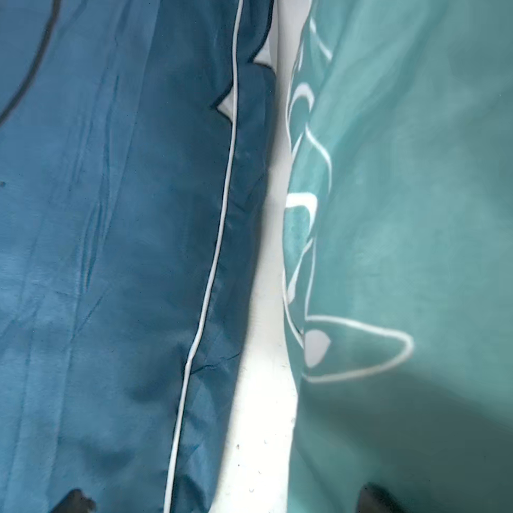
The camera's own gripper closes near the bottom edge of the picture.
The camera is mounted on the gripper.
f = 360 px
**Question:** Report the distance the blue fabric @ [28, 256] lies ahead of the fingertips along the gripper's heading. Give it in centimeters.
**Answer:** About 10.6 centimeters

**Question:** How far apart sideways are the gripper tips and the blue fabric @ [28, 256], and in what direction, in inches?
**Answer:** Left: 3.9 inches

